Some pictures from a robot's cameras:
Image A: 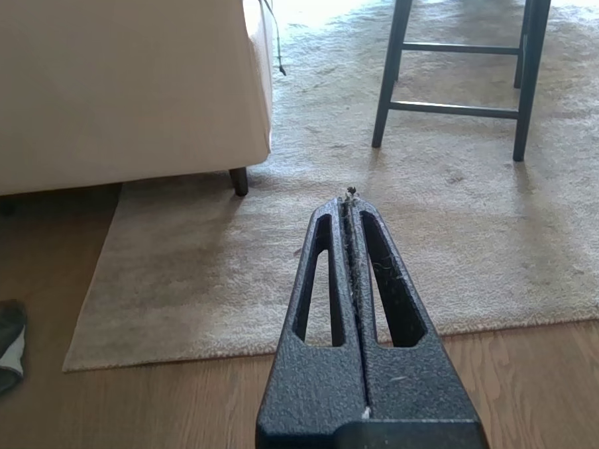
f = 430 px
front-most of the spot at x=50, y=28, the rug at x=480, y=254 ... spot at x=50, y=28
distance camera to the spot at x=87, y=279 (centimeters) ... 98.7
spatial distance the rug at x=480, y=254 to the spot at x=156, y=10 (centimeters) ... 78.6
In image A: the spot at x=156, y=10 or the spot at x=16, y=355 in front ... spot at x=156, y=10
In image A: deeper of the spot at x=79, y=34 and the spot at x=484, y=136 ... spot at x=484, y=136
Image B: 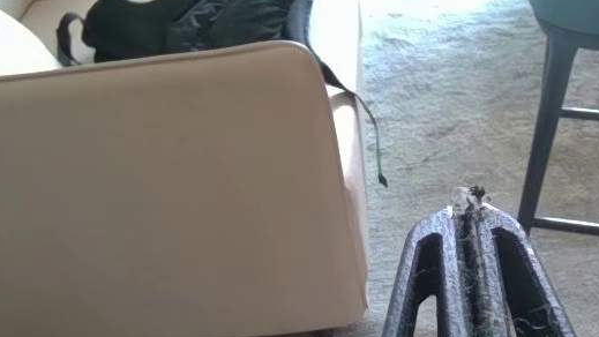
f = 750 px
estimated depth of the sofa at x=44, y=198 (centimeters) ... 104.1
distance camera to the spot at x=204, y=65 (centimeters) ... 90.3
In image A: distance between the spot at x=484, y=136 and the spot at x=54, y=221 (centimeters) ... 119.5
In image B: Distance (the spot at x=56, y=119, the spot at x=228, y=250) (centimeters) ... 29.6
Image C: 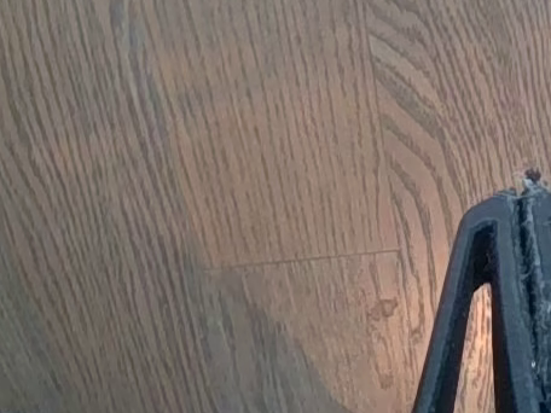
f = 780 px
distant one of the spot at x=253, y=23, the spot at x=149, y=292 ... spot at x=149, y=292
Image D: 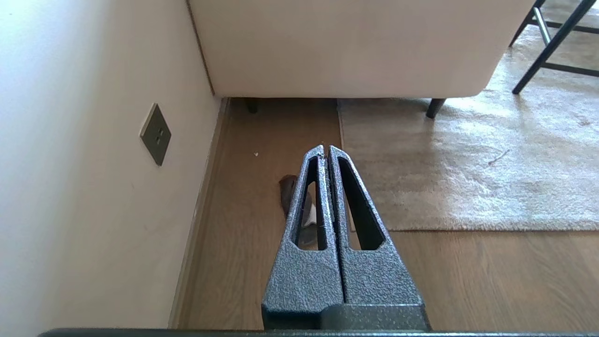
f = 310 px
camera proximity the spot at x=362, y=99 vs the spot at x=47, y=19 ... spot at x=47, y=19
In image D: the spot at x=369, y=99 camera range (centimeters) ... 115.1
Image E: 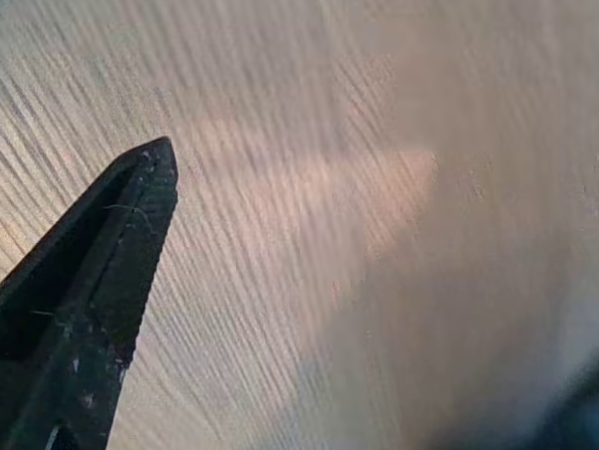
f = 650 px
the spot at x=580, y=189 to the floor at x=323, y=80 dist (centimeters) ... 18.2
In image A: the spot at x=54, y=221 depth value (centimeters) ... 113.5
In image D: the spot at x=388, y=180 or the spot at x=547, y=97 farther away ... spot at x=547, y=97
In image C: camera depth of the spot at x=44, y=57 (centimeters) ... 48.5
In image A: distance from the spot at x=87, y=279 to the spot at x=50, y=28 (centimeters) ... 53.1
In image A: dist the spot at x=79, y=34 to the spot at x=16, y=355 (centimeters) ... 62.8
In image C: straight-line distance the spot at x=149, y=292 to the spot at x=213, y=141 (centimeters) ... 11.3
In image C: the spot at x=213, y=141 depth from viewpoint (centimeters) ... 48.0
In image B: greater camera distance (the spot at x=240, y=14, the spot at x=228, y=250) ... spot at x=240, y=14
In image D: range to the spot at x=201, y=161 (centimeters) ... 83.2
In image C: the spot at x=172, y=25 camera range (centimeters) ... 46.1
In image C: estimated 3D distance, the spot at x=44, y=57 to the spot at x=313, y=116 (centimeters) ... 15.5
